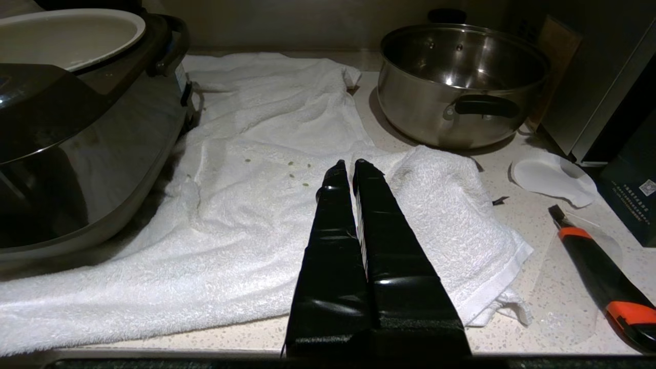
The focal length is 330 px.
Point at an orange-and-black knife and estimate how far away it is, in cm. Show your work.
Pixel: (627, 306)
Edge pixels: (589, 292), (617, 266)
Apparent span = sqrt((617 - 589)**2 + (292 - 266)**2) = 38 px
Real span ~ 3.8 cm
Depth = focal length * real span / apparent span = 330 * 3.8 / 38 = 33.0 cm
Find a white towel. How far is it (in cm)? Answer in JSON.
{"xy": [199, 273], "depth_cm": 33.4}
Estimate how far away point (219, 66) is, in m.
0.65
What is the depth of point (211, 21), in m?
0.67
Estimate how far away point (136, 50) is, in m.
0.35
